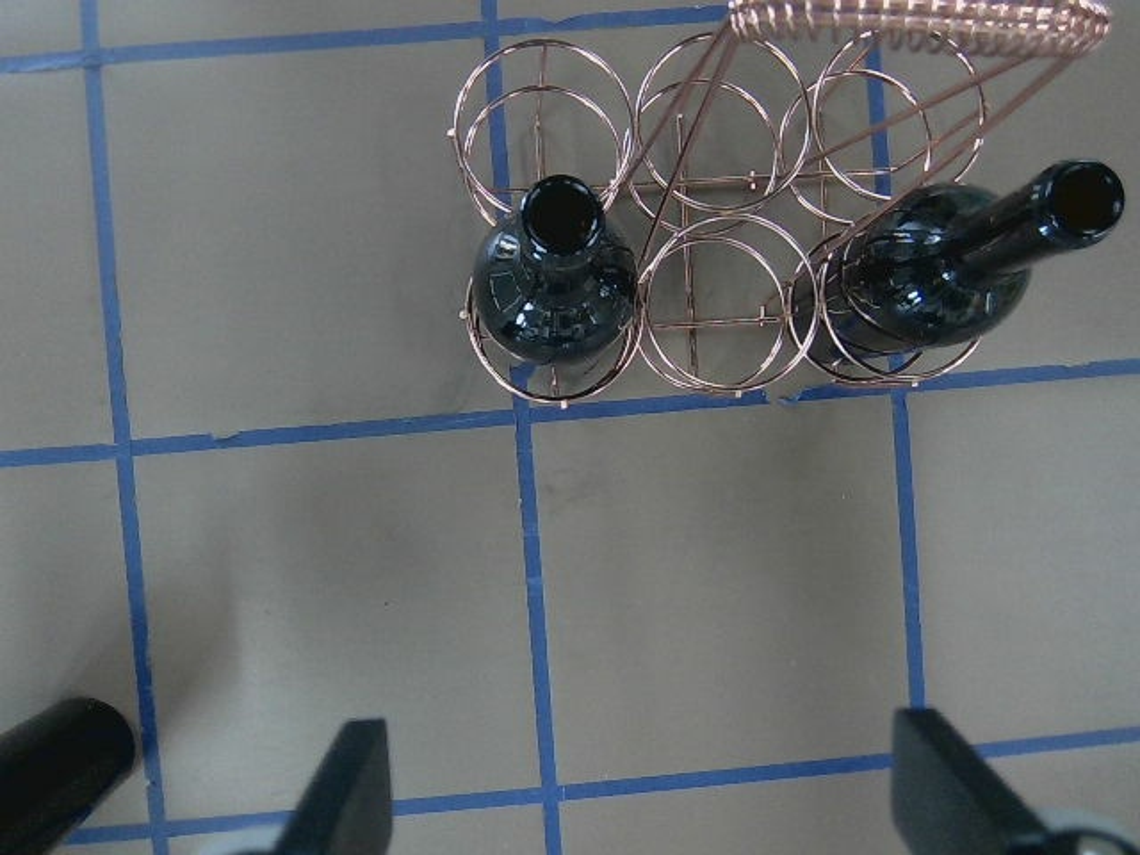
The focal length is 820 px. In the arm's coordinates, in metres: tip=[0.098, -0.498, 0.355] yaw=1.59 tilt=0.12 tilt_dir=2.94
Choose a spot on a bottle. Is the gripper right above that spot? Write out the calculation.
Bottle: at (556, 275)
Going straight down, the gripper lands at: (581, 536)
Gap right in the picture ≈ -0.013 m
Gap up in the picture ≈ 0.115 m
Picture right, in the arm's axes = (cos(yaw), sin(yaw)) = (cos(1.59), sin(1.59)) = (-0.019, 1.000)
Picture up, in the arm's axes = (-sin(yaw), cos(yaw)) = (-1.000, -0.019)
Move = gap right × picture right + gap up × picture up = -0.013 × (-0.019, 1.000) + 0.115 × (-1.000, -0.019) = (-0.115, -0.015) m
Target = tip + move = (0.098, -0.498) + (-0.115, -0.015) = (-0.017, -0.513) m
Distance to move = √((-0.115)² + (-0.015)²) = 0.116 m
Lined up (within 0.02 m)? 0.116 ≥ 0.02, so no
